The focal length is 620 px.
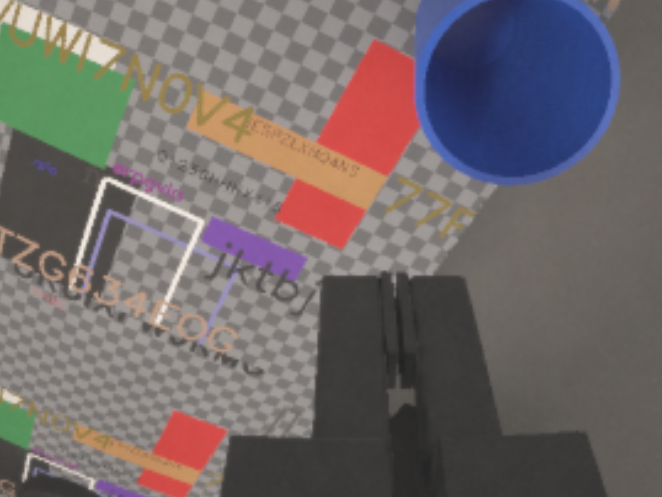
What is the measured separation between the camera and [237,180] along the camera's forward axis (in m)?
0.30

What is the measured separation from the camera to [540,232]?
1186mm

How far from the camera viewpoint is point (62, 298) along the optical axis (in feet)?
1.14

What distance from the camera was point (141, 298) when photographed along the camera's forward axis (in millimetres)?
346

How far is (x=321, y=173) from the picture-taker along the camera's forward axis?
0.984 feet

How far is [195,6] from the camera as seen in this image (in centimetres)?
25.5

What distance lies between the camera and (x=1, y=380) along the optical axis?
0.39 m
